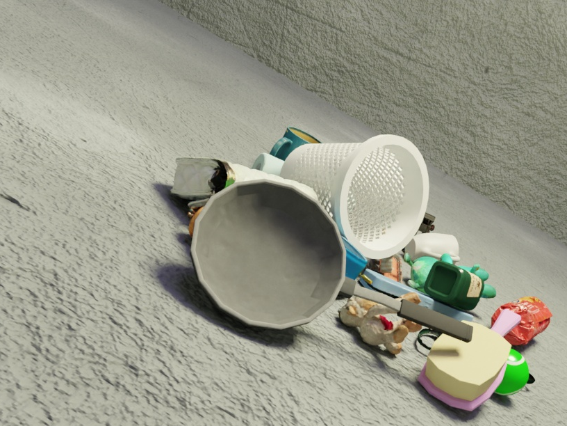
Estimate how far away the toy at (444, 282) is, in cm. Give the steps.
Opposite edges: (404, 260), (496, 293)
Physical size across the view ≈ 17.3 cm
Size in pixels = √((496 - 404)² + (293 - 260)²) = 98 px
Focal length ≈ 640 px
Distance from the camera = focal length × physical size / size in pixels = 640 × 17.3 / 98 = 113.0 cm
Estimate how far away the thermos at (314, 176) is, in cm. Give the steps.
Opposite edges: (252, 167), (358, 144)
Physical size across the view ≈ 20.5 cm
Size in pixels = √((358 - 252)² + (167 - 144)²) = 108 px
Distance from the camera = focal length × physical size / size in pixels = 640 × 20.5 / 108 = 121.5 cm
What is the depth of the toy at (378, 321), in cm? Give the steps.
Opposite edges: (344, 324), (420, 325)
Physical size across the view ≈ 9.8 cm
Size in pixels = √((420 - 344)² + (325 - 324)²) = 76 px
Distance from the camera = focal length × physical size / size in pixels = 640 × 9.8 / 76 = 82.5 cm
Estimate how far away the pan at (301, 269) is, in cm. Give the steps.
Opposite edges: (261, 179), (465, 341)
Physical size across the view ≈ 30.2 cm
Size in pixels = √((465 - 261)² + (341 - 179)²) = 260 px
Distance from the camera = focal length × physical size / size in pixels = 640 × 30.2 / 260 = 74.3 cm
